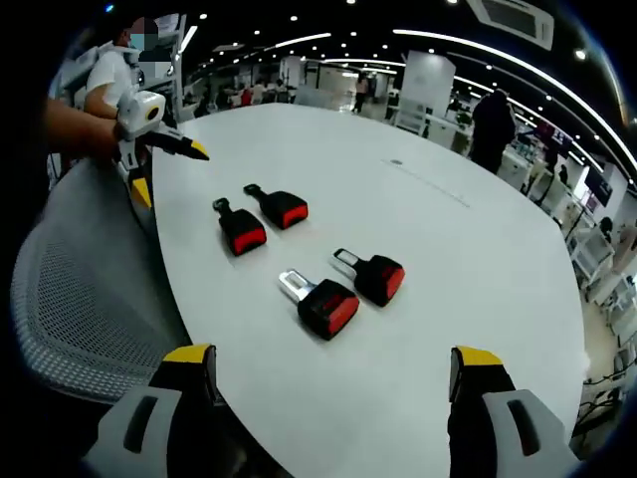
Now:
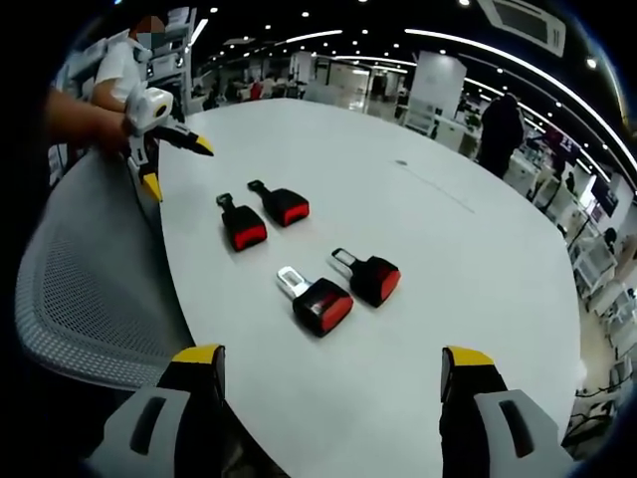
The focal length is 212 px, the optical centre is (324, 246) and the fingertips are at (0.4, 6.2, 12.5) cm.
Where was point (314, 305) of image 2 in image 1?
[320, 307]
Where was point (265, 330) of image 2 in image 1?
[268, 334]
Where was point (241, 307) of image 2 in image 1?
[243, 312]
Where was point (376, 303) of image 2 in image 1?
[382, 302]
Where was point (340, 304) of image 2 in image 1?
[347, 305]
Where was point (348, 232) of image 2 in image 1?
[349, 233]
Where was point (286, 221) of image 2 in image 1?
[285, 223]
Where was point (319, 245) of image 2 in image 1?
[320, 246]
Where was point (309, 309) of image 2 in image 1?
[314, 311]
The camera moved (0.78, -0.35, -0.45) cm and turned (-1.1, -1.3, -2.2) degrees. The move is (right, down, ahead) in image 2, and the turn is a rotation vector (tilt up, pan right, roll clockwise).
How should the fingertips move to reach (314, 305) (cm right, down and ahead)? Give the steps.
Match in image 1: (320, 307)
Lens distortion: small
Without the rotation = (320, 307) rotated by (1.1, 1.3, 2.2) degrees = (323, 302)
Disparity in x = 323 − 314 = 9 px, too small to triangulate
Estimated depth ≈ 20.2 cm
Right of the camera ≈ -1.0 cm
Down from the camera ≈ 5.8 cm
From the fingertips = (right, down, depth) − fingertips = (-1.0, 5.8, 20.2) − (0.4, 6.2, 12.5) = (-1.4, -0.4, 7.7) cm
Between the fingers? no
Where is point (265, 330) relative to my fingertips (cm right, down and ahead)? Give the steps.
Match in image 1: (268, 334)
Lens distortion: small
Without the rotation = (268, 334) rotated by (1.1, 1.3, 2.2) degrees = (270, 327)
Disparity in x = 270 − 265 = 5 px, too small to triangulate
Estimated depth ≈ 20.6 cm
Right of the camera ≈ -6.3 cm
Down from the camera ≈ 8.9 cm
From the fingertips = (right, down, depth) − fingertips = (-6.3, 8.9, 20.6) − (0.4, 6.2, 12.5) = (-6.7, 2.7, 8.1) cm
Between the fingers? no
